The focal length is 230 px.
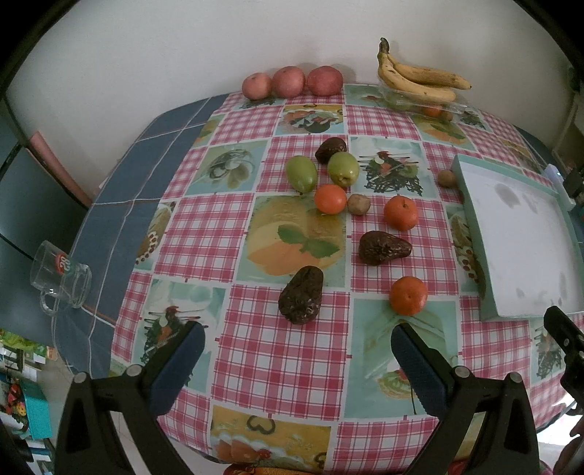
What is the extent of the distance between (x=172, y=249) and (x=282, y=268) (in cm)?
15.6

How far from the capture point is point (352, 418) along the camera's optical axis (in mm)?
159

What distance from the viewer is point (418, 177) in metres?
0.267

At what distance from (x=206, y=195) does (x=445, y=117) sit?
0.474 metres

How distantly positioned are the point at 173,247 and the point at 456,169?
1.342 feet

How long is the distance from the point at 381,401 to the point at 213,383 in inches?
6.35

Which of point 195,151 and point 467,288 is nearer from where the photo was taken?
point 467,288

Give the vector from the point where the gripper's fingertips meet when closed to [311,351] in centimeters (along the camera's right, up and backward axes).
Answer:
(1.5, -5.2, -6.4)

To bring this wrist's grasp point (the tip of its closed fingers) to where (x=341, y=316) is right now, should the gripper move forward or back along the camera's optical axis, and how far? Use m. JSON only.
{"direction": "forward", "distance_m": 0.075}

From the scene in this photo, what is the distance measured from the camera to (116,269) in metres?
0.270

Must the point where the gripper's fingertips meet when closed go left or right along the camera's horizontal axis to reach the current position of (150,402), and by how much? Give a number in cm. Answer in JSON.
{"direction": "left", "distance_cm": 4.9}

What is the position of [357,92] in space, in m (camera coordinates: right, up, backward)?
(0.139, 0.371, -0.395)

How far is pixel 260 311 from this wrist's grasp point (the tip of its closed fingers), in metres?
0.097

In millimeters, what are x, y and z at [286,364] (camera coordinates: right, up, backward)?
(-9, -100, -190)

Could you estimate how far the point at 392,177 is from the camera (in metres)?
0.272

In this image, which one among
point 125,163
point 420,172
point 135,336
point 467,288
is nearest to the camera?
point 467,288

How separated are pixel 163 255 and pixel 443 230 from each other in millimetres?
363

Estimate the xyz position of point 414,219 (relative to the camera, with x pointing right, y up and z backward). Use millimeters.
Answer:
(127, 39, -213)

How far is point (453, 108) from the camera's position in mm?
278

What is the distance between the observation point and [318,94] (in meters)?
0.394

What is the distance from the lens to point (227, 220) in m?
0.275

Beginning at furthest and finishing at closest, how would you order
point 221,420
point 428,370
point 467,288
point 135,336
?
point 135,336, point 467,288, point 221,420, point 428,370

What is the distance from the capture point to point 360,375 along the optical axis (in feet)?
0.581

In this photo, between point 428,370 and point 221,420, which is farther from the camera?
point 221,420

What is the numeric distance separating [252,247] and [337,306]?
0.115 metres

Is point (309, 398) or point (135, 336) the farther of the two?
point (135, 336)

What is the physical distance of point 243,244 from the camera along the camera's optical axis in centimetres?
25.6
